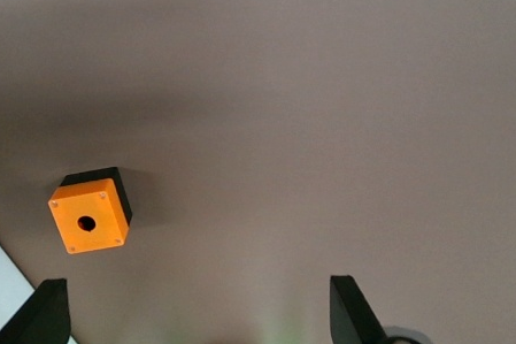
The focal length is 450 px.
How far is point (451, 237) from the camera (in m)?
0.629
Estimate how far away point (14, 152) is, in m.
0.568
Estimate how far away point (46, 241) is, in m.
0.620
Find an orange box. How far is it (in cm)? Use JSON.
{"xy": [90, 206], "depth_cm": 52.7}
